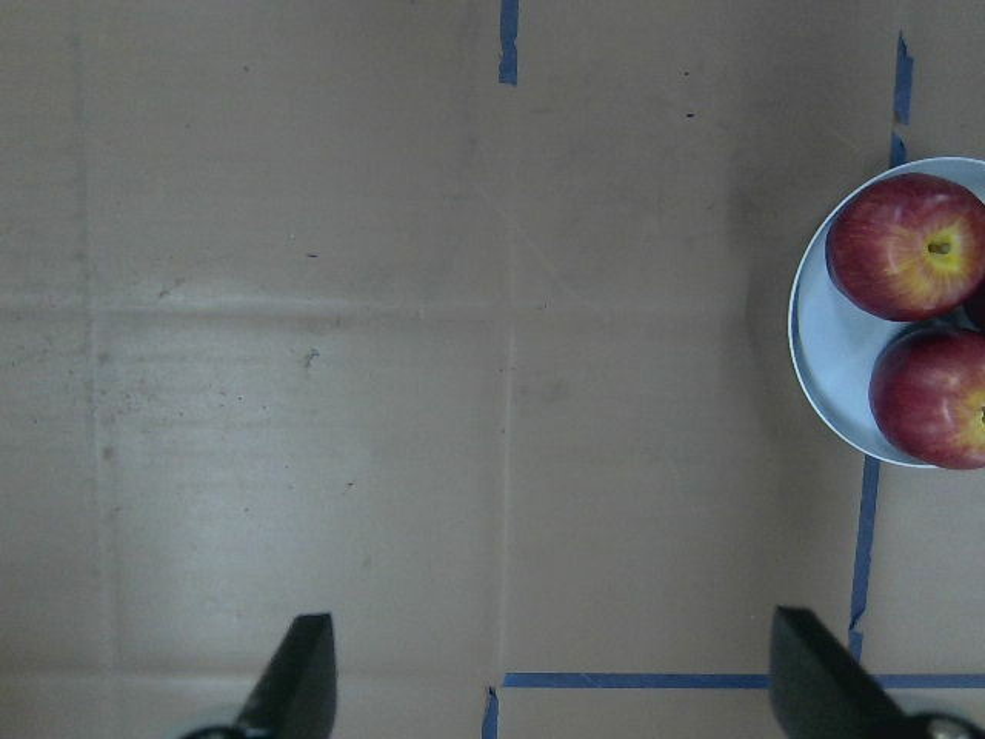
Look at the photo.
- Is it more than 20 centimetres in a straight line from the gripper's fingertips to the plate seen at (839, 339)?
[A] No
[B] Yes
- [B]
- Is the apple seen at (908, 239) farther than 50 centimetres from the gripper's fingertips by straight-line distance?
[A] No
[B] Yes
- [A]
